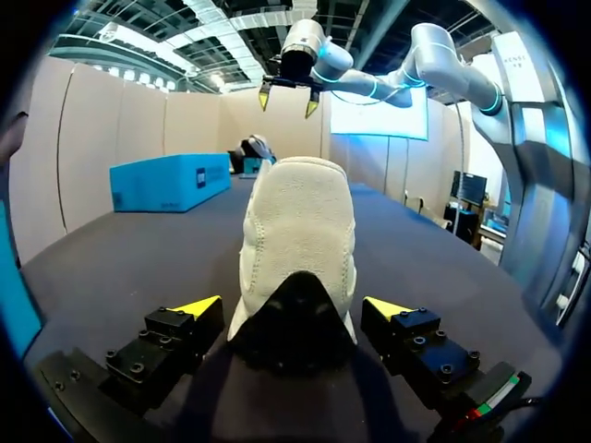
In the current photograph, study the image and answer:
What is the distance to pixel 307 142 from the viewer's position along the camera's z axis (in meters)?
2.230

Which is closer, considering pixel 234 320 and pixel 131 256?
pixel 234 320

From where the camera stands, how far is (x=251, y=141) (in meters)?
1.748

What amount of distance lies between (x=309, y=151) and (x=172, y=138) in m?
1.822

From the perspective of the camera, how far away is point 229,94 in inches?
87.84

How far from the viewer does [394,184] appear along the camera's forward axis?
79.46 inches

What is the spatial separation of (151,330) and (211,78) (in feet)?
22.130

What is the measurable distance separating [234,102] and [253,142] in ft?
3.736

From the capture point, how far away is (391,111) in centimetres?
143.3

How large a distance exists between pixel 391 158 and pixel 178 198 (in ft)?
7.149

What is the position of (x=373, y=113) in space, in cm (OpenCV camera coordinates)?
(77.5, -109.4, 156.4)

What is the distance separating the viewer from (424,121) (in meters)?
1.249

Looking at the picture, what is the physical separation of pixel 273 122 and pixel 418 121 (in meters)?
1.709

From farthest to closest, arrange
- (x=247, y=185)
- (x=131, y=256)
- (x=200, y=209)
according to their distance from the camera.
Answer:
(x=247, y=185) → (x=200, y=209) → (x=131, y=256)

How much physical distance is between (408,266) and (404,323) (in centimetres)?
20.3

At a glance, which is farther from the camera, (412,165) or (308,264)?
(412,165)

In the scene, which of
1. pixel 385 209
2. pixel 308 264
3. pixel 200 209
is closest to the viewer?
pixel 308 264

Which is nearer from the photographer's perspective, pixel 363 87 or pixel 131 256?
pixel 131 256

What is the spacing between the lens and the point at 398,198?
6.740ft

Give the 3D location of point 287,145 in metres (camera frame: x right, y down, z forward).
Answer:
(-0.078, -1.010, 2.296)

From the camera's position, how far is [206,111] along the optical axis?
2.200 metres

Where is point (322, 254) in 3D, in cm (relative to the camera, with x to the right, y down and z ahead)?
(1.2, 1.2, 8.1)

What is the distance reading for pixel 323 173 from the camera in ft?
0.263
